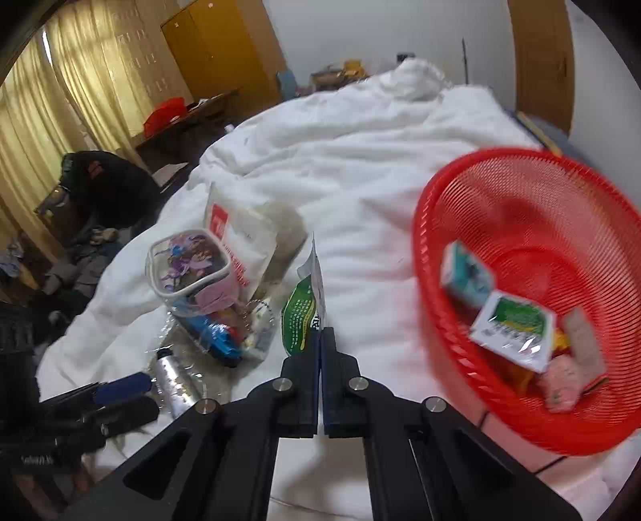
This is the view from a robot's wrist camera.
### Report the depth value at the point at [332, 336]. Report lengths in inches. Return JSON.
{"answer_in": 4.4}

### Is the distance from the camera to the point at [481, 328] greater than the distance to the point at [186, 118]? Return JSON.
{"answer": false}

### Could you check if the point at [272, 293] is closer to the camera than 4 inches? Return JSON.
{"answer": false}

### Please report the distance between the lens and the point at [155, 378]. Report lengths in inches. Return JSON.
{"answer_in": 6.7}

